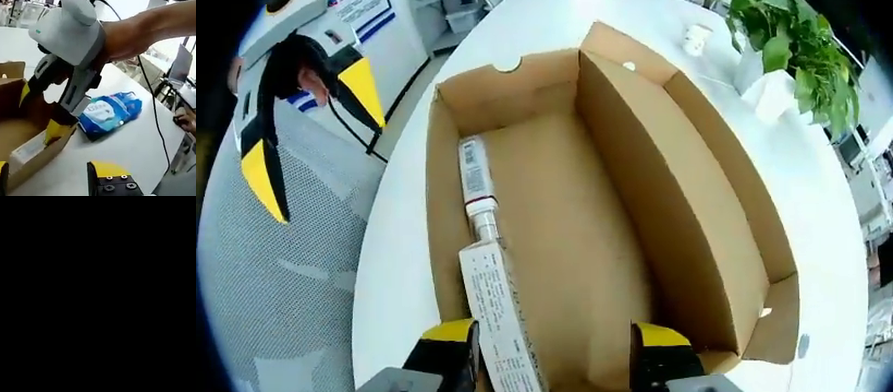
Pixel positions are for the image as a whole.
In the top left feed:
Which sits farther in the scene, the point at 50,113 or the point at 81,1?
the point at 50,113

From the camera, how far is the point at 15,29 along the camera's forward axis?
88.7 centimetres

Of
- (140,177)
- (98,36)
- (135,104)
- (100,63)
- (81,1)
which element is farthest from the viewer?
(135,104)

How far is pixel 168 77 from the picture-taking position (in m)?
0.913

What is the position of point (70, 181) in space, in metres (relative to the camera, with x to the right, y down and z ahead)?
(-0.041, 0.155, 0.261)

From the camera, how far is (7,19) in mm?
2235

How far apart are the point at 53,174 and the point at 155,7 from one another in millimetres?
324

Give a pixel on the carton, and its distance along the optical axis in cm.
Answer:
(29, 149), 20.4 cm

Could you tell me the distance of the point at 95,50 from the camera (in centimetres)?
18.1

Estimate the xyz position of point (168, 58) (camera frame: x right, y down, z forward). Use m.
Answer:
(2.278, -1.157, 4.427)

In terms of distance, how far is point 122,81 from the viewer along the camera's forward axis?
82.7 cm

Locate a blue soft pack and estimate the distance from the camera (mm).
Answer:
(107, 114), 426 mm

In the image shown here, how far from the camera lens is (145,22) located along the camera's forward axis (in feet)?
0.637

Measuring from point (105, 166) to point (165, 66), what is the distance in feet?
9.580

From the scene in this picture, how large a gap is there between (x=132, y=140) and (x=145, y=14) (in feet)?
1.142

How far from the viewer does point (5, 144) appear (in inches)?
9.74

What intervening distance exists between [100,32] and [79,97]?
3.35 inches

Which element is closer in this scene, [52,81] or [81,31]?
[81,31]

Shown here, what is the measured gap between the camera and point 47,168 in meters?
0.258
